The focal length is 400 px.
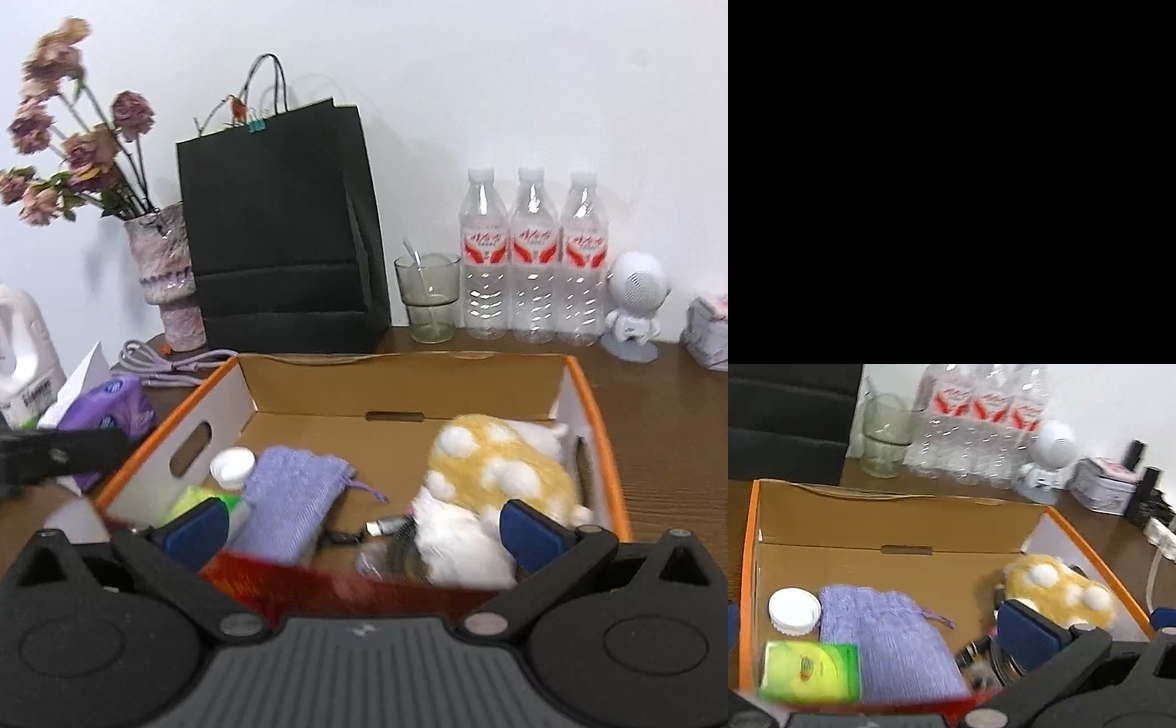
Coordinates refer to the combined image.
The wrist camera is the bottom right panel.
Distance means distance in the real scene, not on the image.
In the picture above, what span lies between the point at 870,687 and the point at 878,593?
9.7cm

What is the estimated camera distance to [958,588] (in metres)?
0.40

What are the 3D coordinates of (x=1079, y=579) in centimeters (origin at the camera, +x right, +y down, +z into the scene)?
(11.1, 3.0, 33.9)

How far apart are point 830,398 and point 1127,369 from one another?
0.53m

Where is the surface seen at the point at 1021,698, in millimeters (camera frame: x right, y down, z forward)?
(14, 29, 73)

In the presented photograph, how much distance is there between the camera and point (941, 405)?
0.53m

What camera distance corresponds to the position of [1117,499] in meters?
0.71

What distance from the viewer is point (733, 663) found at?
0.25 meters

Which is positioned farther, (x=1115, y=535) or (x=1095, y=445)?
(x=1095, y=445)

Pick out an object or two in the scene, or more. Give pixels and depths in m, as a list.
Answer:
- purple knit pouch (888,645): 0.293 m
- green tissue pack (813,672): 0.234 m
- white round lid (794,611): 0.288 m
- orange-rimmed cardboard box (850,515): 0.374 m

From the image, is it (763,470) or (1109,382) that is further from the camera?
(1109,382)

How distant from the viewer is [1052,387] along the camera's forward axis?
620 millimetres

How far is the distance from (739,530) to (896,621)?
19.0 centimetres

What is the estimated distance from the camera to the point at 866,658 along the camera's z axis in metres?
0.28

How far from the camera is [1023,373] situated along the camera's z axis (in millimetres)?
566

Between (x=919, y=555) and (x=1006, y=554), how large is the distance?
0.372ft

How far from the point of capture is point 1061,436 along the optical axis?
0.61m
